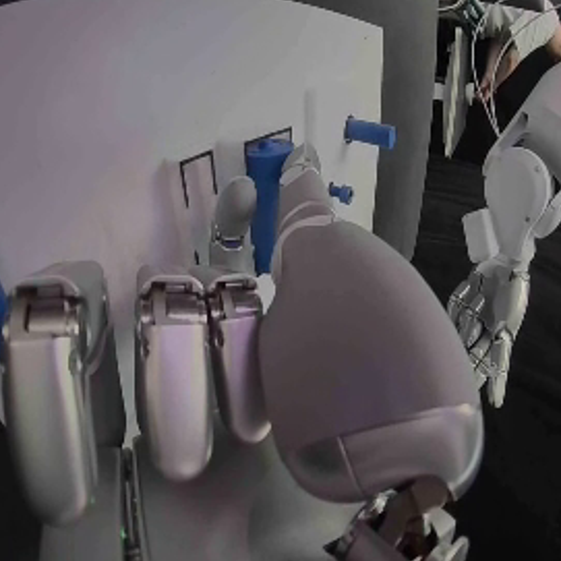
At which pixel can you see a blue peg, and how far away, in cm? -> x=266, y=187, 14.1cm
